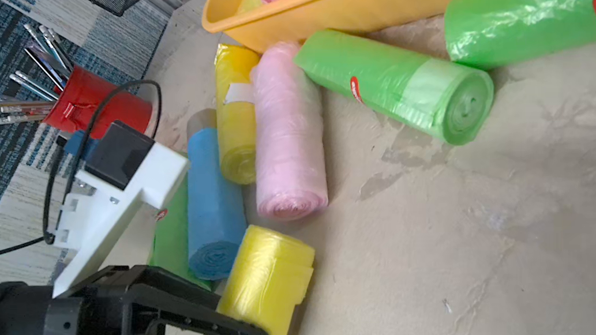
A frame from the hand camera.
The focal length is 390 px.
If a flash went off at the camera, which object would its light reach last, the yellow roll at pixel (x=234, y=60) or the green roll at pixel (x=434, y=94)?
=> the yellow roll
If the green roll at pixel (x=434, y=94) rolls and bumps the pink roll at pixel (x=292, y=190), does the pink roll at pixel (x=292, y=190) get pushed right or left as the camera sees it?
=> left
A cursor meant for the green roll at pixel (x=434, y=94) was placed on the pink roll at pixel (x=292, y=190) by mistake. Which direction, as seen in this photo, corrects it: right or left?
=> right
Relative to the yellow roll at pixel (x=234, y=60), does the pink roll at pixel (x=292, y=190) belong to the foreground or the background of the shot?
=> the foreground
